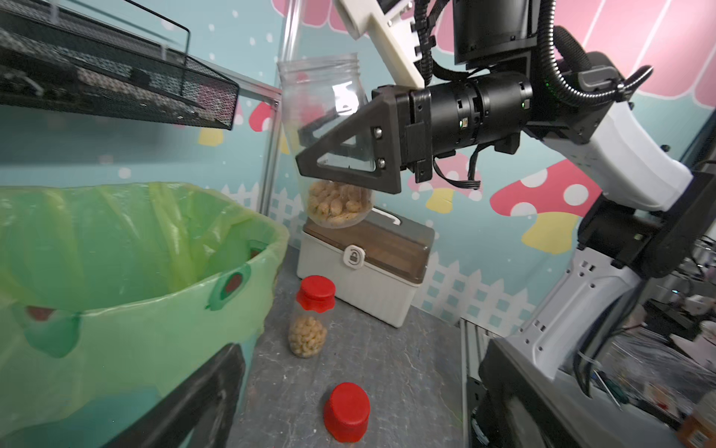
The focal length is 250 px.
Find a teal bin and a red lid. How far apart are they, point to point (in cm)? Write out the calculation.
Teal bin: at (116, 348), depth ≈ 15.3 cm
Red lid: at (346, 411), depth ≈ 36.9 cm
Gap across the image ≈ 23.2 cm
Depth gap = 36.9 - 15.3 = 21.6 cm
Total distance = √(gap across the image² + depth gap²) = √(23.2² + 21.6²) = 31.7 cm
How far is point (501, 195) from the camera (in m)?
0.643
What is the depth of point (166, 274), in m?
0.314
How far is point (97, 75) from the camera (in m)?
0.313
